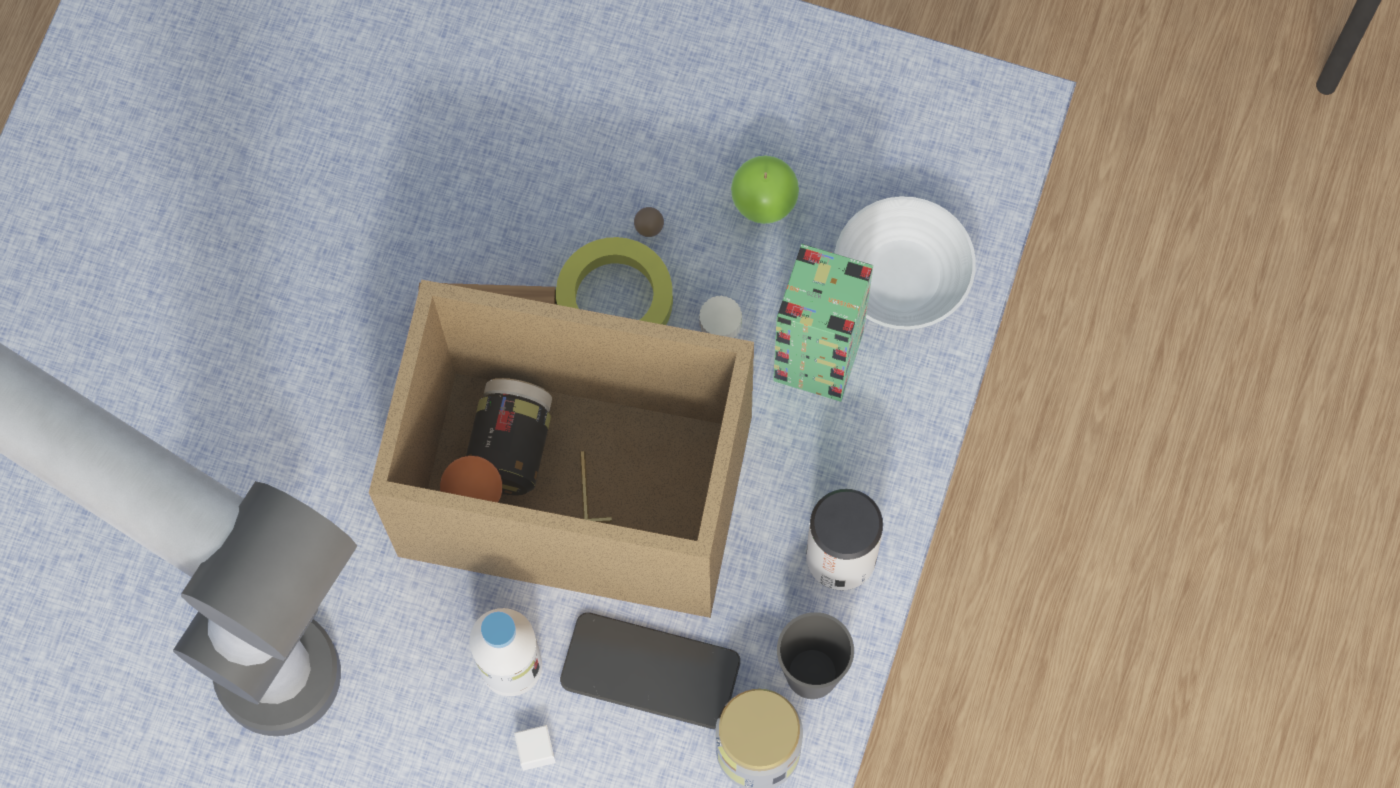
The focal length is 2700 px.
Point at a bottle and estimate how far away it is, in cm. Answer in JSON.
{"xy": [506, 651], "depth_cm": 238.0}
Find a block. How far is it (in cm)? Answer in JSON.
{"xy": [534, 747], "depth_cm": 245.1}
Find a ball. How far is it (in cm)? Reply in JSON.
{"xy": [648, 222], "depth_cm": 261.1}
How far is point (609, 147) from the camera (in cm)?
266.6
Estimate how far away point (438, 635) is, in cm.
251.5
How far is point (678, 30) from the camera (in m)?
2.71
